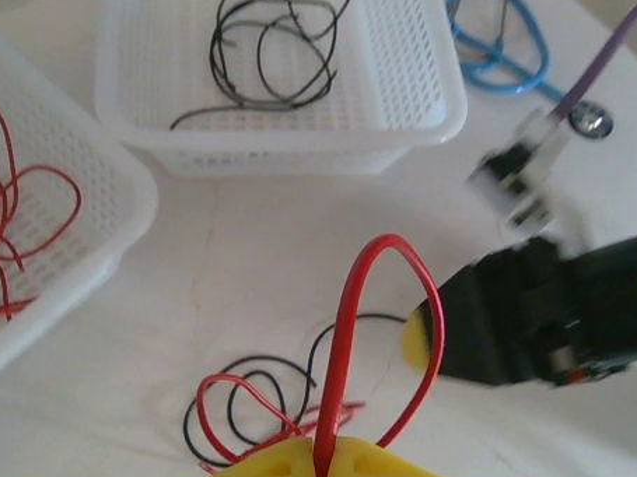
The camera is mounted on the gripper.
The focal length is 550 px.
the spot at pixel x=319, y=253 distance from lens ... 0.456 m
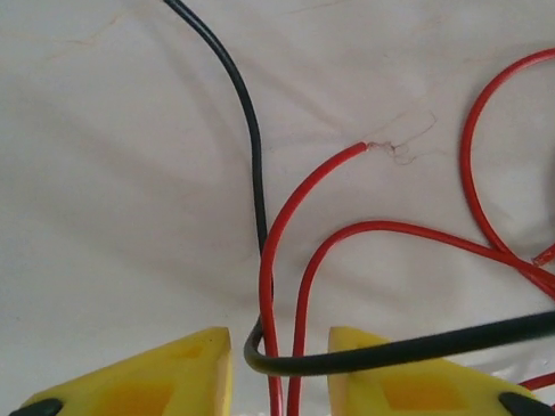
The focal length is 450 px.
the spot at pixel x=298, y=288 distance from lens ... 0.147 m
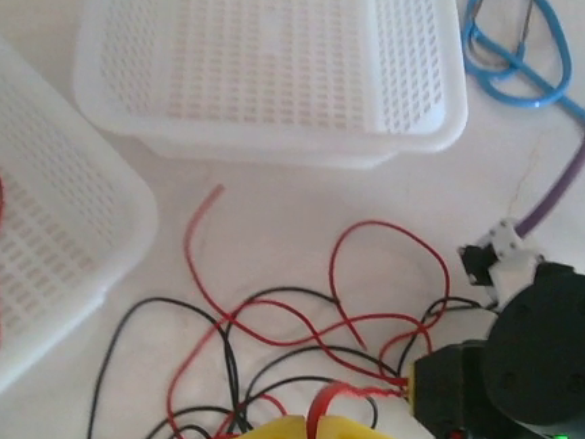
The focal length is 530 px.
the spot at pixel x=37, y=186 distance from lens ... 0.409 m
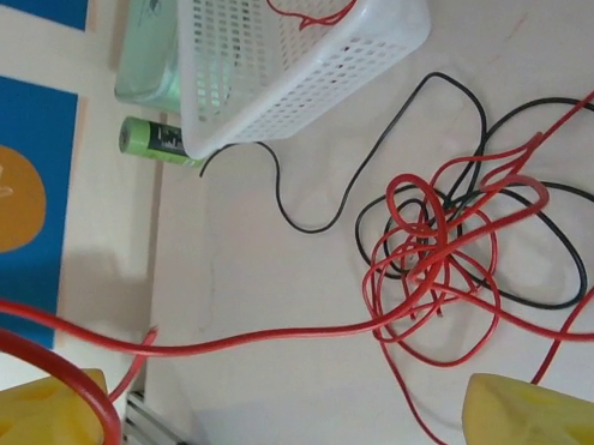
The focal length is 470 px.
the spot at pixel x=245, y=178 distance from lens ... 0.564 m
